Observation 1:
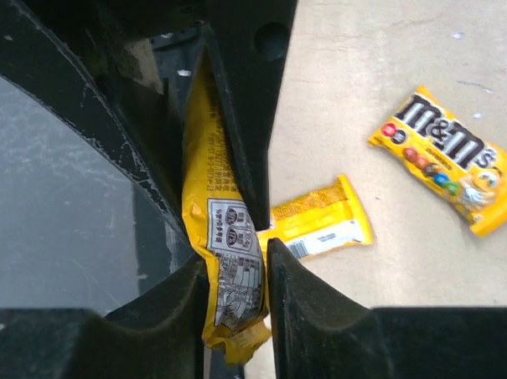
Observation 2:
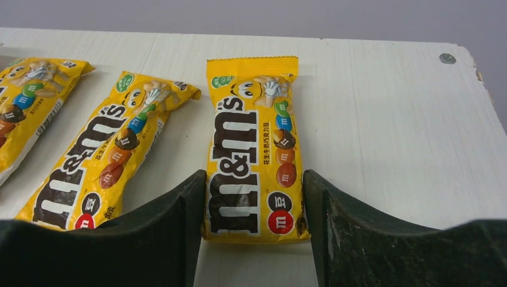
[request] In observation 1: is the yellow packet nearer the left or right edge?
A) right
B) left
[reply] A)
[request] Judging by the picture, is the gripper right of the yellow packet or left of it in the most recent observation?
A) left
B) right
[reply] B)
